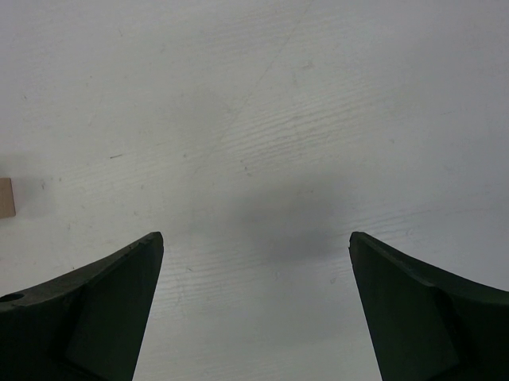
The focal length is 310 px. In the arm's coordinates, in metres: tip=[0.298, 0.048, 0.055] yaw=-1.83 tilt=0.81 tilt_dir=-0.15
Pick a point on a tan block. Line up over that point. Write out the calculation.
Tan block: pixel (8, 210)
Where the gripper would land: (270, 214)
Gap right in the image ≈ -0.194 m
Gap up in the image ≈ 0.000 m
Image right, in the arm's axes = (cos(yaw), sin(yaw)) = (cos(-1.83), sin(-1.83)) = (-0.256, -0.967)
Image up, in the arm's axes = (-sin(yaw), cos(yaw)) = (0.967, -0.256)
Move = gap right × image right + gap up × image up = -0.194 × (-0.256, -0.967) + 0.000 × (0.967, -0.256) = (0.050, 0.188) m
New position = tip + move = (0.298, 0.048) + (0.050, 0.188) = (0.348, 0.236) m
Distance to move = √(0.050² + 0.188²) = 0.195 m
Lined up before moving (within 0.02 m)? 0.195 ≥ 0.02, so no
